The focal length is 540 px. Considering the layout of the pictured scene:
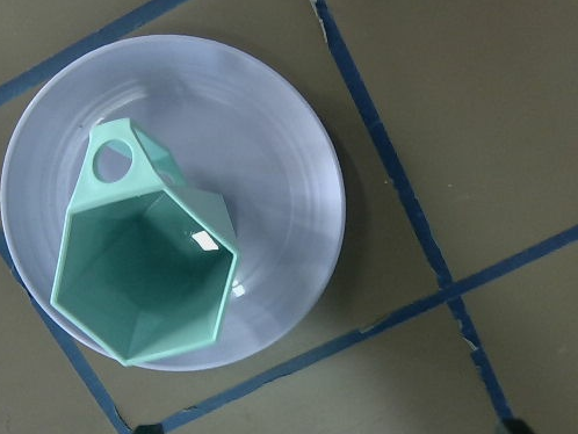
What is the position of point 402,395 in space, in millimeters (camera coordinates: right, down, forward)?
(78, 123, 366)

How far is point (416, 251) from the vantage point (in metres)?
0.35

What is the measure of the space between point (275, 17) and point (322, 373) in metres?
0.23

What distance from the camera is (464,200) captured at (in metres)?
0.34

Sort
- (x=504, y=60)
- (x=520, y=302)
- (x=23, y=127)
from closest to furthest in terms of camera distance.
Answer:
(x=23, y=127) → (x=504, y=60) → (x=520, y=302)

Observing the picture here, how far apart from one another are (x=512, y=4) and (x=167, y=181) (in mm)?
228

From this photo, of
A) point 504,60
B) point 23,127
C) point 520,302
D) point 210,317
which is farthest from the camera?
point 520,302

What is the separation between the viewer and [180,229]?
33.8 centimetres

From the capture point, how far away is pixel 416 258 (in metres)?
0.35

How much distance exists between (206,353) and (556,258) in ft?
0.77

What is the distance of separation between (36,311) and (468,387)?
0.29m

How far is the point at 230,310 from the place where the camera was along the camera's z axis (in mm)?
346

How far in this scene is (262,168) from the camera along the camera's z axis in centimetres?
33.2

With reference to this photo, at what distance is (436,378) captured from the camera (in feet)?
1.20

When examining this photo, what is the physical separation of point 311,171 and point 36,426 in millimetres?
259

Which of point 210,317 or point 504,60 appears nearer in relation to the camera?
point 210,317

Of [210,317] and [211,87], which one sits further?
[211,87]

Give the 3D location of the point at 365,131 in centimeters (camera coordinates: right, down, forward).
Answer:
(4.7, -5.2, 33.3)

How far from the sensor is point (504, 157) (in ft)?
1.11

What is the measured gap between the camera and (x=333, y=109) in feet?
1.08

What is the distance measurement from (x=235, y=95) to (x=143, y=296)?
128 millimetres

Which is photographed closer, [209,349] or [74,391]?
[209,349]

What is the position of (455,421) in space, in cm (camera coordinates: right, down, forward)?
(11.6, 14.3, 37.1)
